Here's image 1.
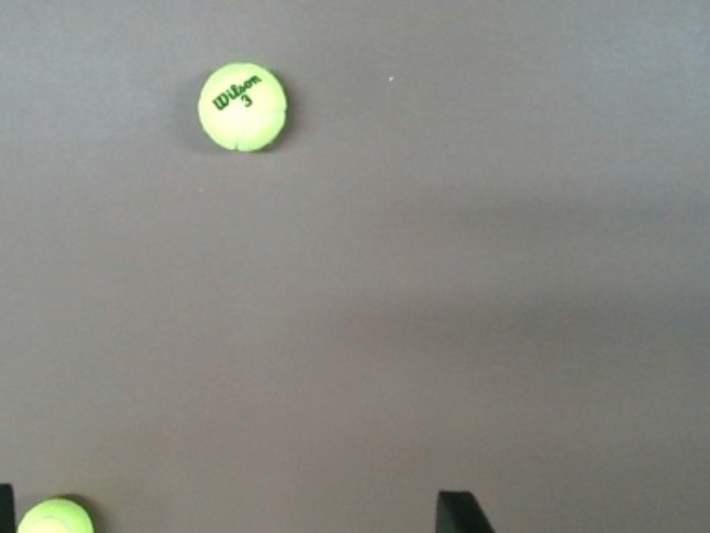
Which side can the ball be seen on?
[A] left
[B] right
A
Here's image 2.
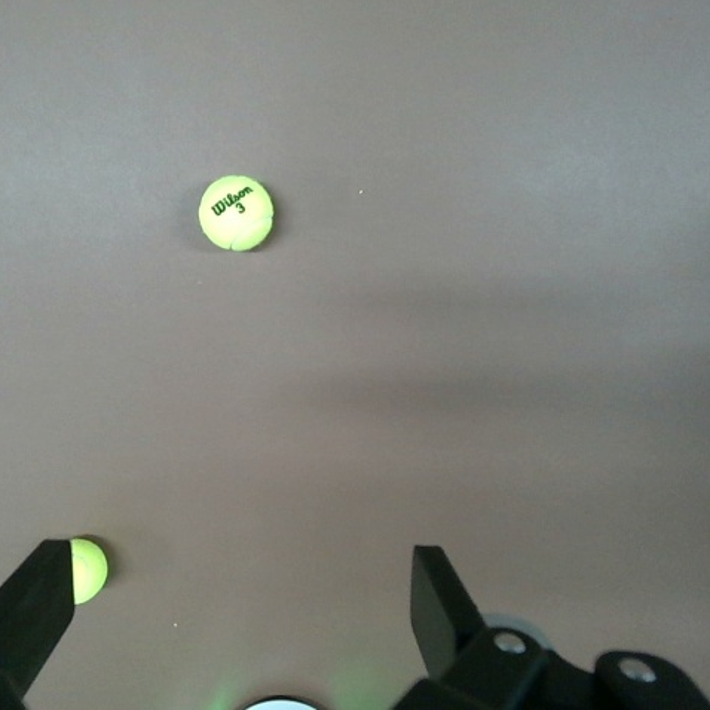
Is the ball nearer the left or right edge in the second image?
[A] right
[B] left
B
